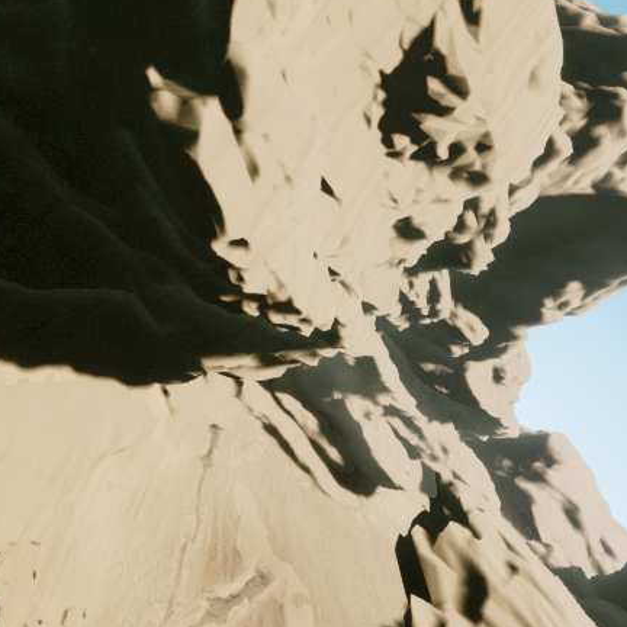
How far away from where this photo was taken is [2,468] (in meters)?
18.8

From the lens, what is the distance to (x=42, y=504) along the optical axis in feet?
63.6

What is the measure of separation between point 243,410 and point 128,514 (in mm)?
13921

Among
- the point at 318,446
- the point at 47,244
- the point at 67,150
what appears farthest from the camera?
the point at 318,446

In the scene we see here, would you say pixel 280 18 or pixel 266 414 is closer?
pixel 280 18

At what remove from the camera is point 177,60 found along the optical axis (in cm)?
874

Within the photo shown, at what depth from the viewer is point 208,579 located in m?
26.1

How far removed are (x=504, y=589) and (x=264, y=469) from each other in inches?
1094

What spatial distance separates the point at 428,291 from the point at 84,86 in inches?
1418

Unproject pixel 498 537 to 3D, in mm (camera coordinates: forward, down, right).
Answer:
(11231, 5349, 4409)

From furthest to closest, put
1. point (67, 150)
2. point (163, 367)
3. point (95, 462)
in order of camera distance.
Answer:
1. point (163, 367)
2. point (95, 462)
3. point (67, 150)

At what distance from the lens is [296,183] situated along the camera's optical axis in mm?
10194

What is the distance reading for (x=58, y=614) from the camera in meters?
19.9

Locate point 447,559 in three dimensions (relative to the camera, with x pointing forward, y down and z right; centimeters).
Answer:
(1014, 530, 289)

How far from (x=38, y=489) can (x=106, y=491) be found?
5852mm

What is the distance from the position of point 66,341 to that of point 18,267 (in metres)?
9.43

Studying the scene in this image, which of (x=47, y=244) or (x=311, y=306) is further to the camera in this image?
(x=47, y=244)

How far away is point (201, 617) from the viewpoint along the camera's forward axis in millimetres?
24193

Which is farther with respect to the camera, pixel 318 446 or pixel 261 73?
pixel 318 446

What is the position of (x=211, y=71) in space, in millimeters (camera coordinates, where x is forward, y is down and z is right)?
(8909, -4688, -1990)

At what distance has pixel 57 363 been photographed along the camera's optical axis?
24245mm

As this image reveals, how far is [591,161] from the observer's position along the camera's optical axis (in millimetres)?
36418

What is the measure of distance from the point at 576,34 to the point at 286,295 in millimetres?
37158
